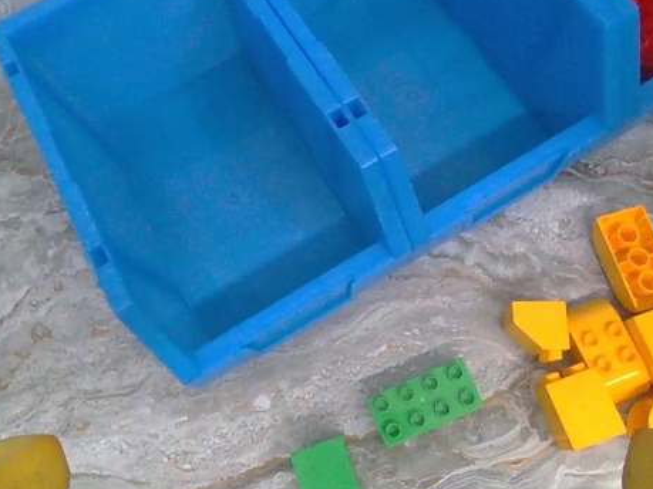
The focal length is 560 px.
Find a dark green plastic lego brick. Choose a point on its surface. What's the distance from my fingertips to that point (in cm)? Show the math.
Where the fingertips would meet: pixel (342, 463), depth: about 9.3 cm
Dark green plastic lego brick: pixel (414, 408), depth: about 33.3 cm
Forward = object depth - fingertip depth = 33.3 - 9.3 = 24.0 cm
Right of the fingertips: about 4.7 cm
Down from the fingertips: about 5.7 cm
Straight-line distance = sqrt(forward^2 + right^2 + down^2) = sqrt(24.0^2 + 4.7^2 + 5.7^2) = 25.1 cm
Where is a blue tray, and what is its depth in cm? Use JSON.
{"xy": [290, 50], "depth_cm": 30.8}
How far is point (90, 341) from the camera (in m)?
0.38
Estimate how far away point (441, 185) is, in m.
0.39
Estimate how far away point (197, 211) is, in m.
0.40
